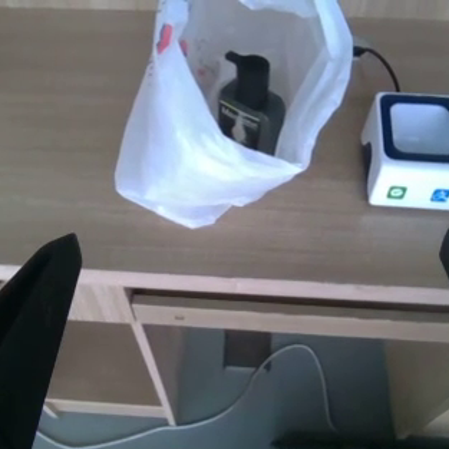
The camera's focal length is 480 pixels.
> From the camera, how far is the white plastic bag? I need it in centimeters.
39.3
